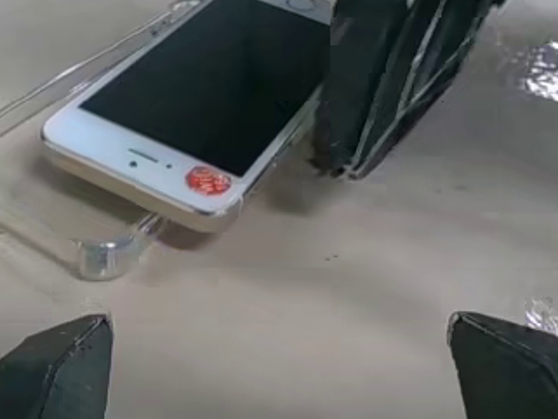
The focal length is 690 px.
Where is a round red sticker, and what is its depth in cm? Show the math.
Position in the image: (205, 181)
Endpoints: (187, 174), (227, 190)
Size in the image = sqrt((227 - 187)^2 + (190 - 174)^2) = 43 px
Actual size: about 1.1 cm
Distance = focal length * actual size / size in the image = 690 * 1.1 / 43 = 17.7 cm
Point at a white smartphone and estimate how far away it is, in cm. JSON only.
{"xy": [178, 131], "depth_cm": 18.4}
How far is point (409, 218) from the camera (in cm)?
19.1
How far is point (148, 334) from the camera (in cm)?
15.3
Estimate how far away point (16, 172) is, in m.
0.184
